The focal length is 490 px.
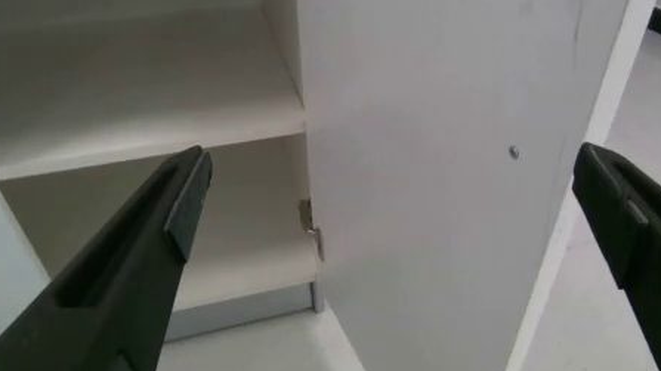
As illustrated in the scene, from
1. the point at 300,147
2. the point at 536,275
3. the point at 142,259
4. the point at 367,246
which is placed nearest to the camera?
the point at 142,259

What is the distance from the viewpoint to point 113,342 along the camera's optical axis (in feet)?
0.260

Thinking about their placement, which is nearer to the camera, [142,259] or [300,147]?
[142,259]

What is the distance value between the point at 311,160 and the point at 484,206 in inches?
15.23

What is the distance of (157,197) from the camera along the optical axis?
106 mm

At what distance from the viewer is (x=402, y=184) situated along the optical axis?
0.398 meters

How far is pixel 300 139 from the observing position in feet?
2.341

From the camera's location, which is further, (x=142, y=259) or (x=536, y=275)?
(x=536, y=275)

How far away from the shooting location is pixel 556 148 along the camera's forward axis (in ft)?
0.728

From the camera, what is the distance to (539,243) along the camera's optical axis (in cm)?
24.8

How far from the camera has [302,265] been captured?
0.794 meters

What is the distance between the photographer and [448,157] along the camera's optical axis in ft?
1.039

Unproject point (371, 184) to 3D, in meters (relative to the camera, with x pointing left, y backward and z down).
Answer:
(-0.040, -0.465, -0.001)

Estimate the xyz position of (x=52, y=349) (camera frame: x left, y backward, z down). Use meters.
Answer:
(0.040, -0.072, 0.024)

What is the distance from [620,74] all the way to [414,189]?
0.202 meters

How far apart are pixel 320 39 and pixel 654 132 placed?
3.744 feet

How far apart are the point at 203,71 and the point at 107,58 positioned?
0.173 metres

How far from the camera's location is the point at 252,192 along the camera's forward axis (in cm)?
89.0

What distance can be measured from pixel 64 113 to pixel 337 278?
430mm

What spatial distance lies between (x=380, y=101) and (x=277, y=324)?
1.842ft

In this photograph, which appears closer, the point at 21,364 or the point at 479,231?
the point at 21,364

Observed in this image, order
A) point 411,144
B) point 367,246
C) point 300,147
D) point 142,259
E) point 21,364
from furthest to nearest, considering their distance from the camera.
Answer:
1. point 300,147
2. point 367,246
3. point 411,144
4. point 142,259
5. point 21,364

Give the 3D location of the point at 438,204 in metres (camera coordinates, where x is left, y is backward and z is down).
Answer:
(-0.078, -0.347, 0.014)
